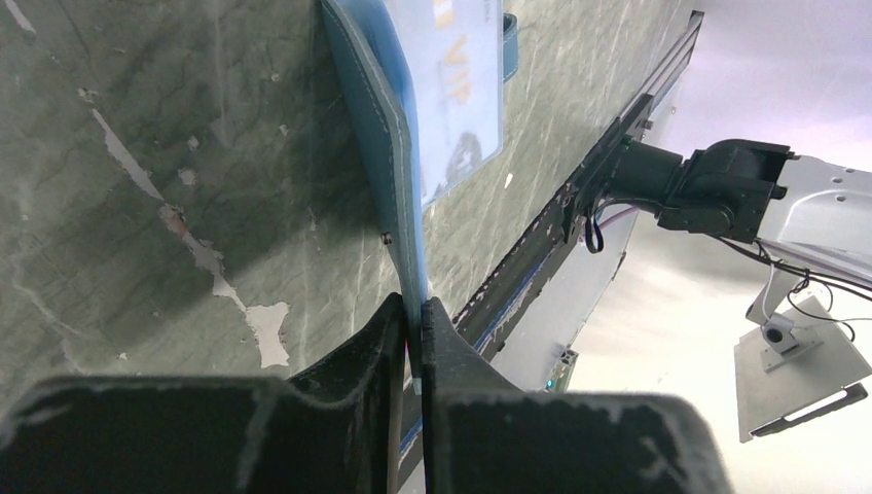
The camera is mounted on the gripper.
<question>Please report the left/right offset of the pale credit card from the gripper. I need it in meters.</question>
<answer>right 0.011</answer>
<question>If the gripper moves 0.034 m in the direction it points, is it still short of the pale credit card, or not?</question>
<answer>yep</answer>
